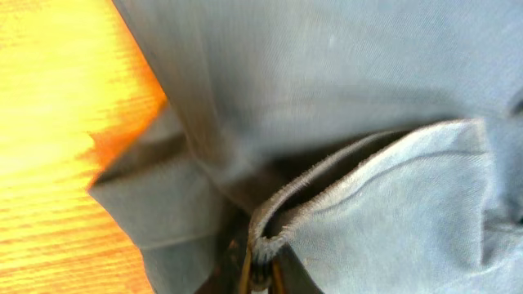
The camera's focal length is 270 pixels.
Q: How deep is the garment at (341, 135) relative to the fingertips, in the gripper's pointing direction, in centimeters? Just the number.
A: 9.7
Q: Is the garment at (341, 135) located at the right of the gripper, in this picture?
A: yep
